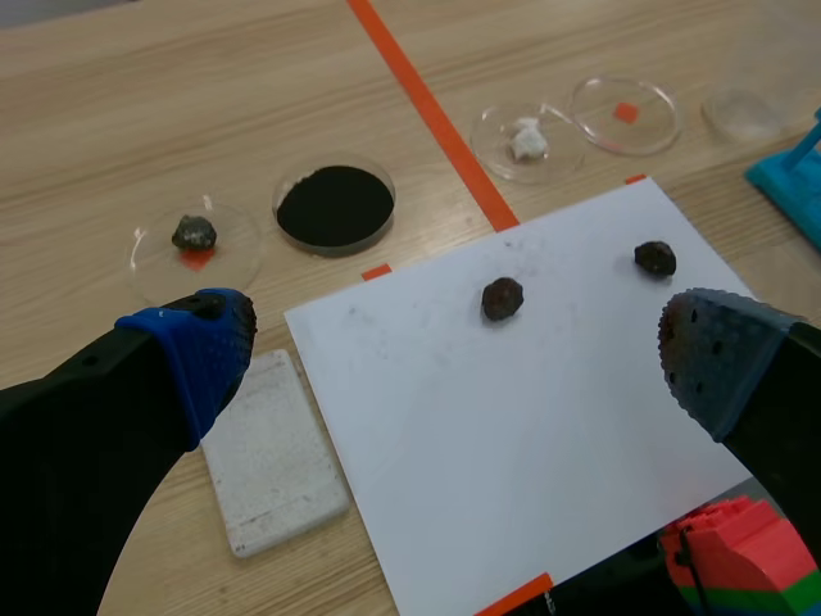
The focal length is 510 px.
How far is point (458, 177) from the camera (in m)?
0.384
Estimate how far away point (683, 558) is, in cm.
25.4
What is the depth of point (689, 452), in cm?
29.1
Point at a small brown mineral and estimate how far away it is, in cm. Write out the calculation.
Pixel: (503, 298)
Opposite edges: (502, 277), (502, 318)
Span in the image = 318 − 277 = 41 px
Physical span ≈ 2.6 cm
Depth = focal length × physical span ÷ span in the image = 510 × 2.6 ÷ 41 = 32.3 cm
